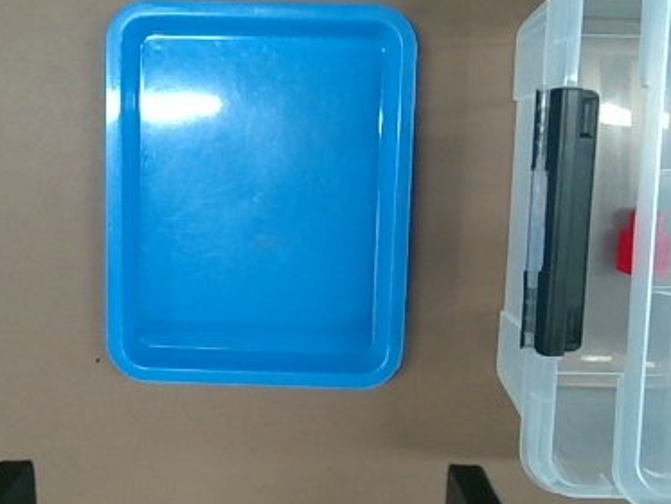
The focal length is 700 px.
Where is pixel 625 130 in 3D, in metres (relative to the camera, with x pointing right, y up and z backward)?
(0.256, 0.108, -0.637)

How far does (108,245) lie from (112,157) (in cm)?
7.8

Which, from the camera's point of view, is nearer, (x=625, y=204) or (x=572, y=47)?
(x=572, y=47)

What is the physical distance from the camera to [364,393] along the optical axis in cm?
66.2

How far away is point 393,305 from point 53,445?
35.1cm

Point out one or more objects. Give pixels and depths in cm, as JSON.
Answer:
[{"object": "blue tray", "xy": [261, 36], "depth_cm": 60.8}]

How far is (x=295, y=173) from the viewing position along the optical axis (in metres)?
0.628

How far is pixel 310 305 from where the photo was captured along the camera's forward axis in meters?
0.646

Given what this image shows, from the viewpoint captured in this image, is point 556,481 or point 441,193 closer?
point 556,481

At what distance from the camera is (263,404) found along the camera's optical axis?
657 millimetres

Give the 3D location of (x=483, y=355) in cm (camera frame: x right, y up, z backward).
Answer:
(13.6, -9.6, -66.3)

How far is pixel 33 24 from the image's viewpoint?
597 mm

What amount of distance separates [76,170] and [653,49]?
0.469 metres

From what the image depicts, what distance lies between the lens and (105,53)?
1.906 ft

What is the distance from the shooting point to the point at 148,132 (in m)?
0.614

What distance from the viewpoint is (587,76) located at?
2.061 ft

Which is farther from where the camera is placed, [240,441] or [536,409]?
[240,441]

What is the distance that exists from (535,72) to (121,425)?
48.2 cm
